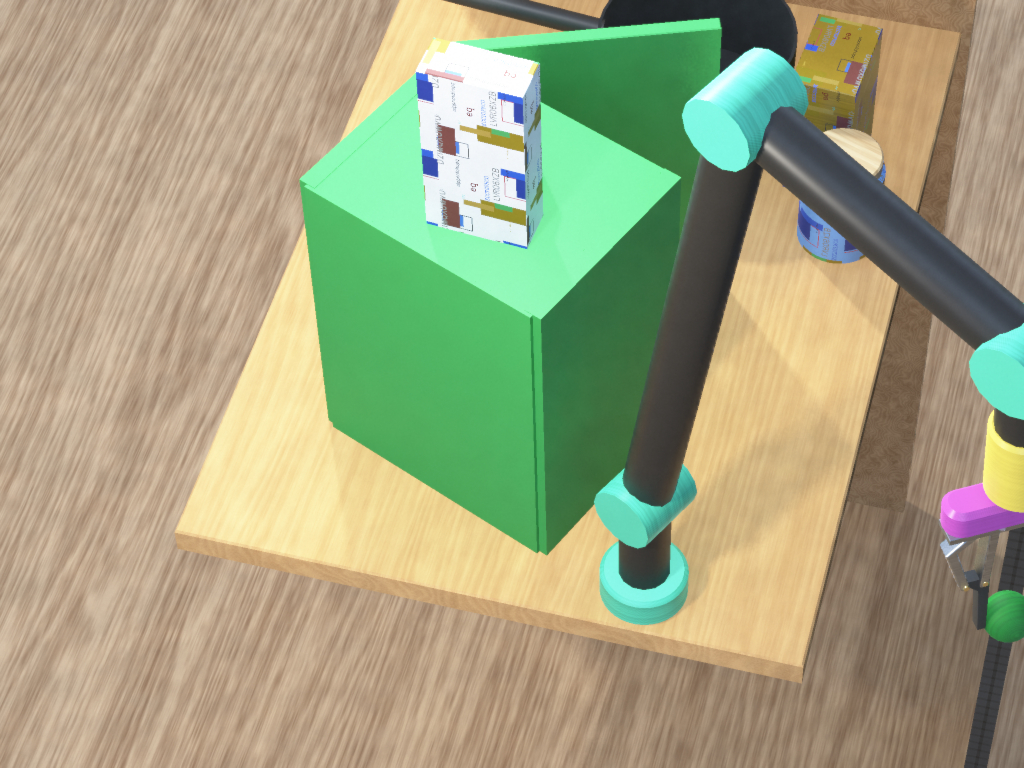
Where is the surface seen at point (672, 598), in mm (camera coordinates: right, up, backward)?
(142, -190, -2546)

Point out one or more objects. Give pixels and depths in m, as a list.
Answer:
- ball [1005,616]: 2.174 m

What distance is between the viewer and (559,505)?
2.58 meters

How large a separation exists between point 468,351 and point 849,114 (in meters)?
0.54

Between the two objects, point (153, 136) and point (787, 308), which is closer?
point (787, 308)

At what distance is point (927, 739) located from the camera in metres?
3.48

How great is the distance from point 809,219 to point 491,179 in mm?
539

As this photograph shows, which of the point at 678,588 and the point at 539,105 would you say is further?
the point at 678,588

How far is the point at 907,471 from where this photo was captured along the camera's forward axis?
11.881 feet

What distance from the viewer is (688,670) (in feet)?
11.64

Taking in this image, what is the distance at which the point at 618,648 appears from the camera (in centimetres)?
357.2

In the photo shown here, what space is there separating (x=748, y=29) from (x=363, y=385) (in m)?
0.63

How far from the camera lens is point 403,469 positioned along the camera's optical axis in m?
2.68

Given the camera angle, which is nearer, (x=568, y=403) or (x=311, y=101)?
(x=568, y=403)

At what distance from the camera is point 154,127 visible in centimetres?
414.6

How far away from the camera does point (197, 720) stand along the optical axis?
352.1cm

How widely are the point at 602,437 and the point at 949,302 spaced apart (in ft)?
2.17

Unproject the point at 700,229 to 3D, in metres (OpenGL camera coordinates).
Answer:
(0.139, 0.114, -2.114)
